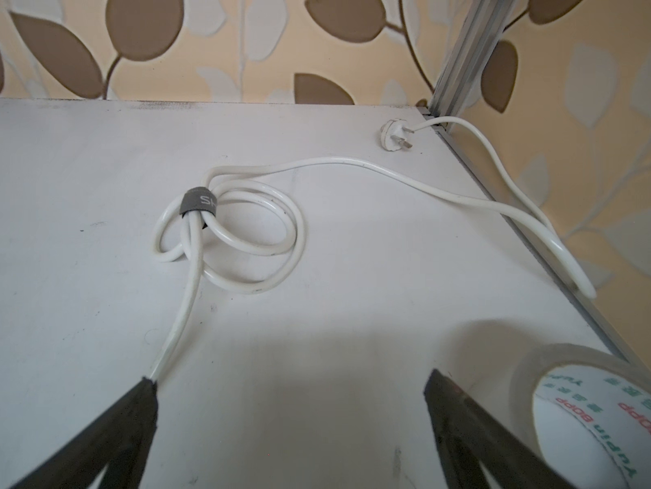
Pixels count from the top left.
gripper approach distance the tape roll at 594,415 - 1.2 in
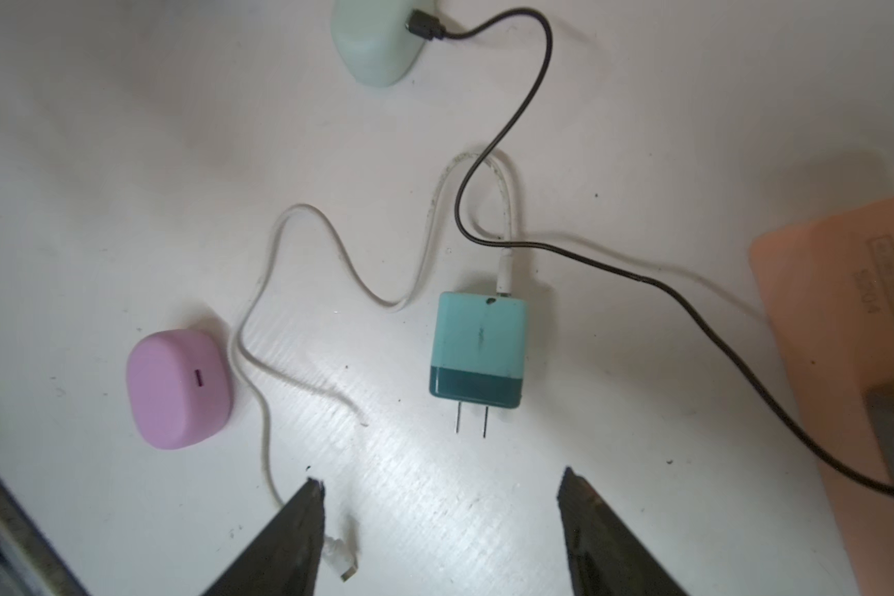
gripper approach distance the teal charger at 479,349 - 2.6 in
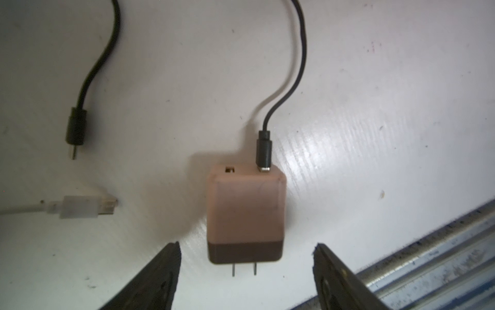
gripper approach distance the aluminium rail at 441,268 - 0.8 in
